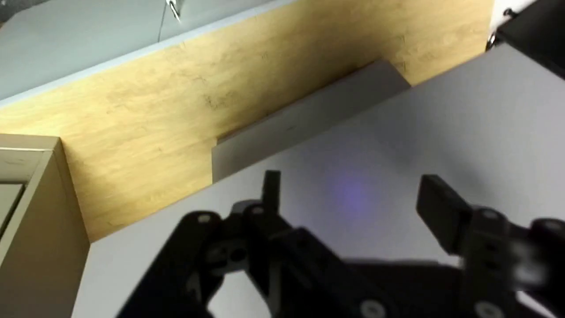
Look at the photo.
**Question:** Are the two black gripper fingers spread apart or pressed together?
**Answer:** Spread apart

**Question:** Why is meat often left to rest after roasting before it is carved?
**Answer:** Resting helps the meat hold on to its juices when it is cut.

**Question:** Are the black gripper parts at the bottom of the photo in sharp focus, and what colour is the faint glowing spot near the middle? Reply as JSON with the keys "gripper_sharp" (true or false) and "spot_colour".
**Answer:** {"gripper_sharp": false, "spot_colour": "purple"}

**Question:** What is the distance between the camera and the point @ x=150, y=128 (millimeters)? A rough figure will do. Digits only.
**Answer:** 703

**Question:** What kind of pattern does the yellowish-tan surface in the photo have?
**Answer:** Wood grain

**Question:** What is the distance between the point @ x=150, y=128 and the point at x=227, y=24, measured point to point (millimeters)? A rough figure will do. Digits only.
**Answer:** 285

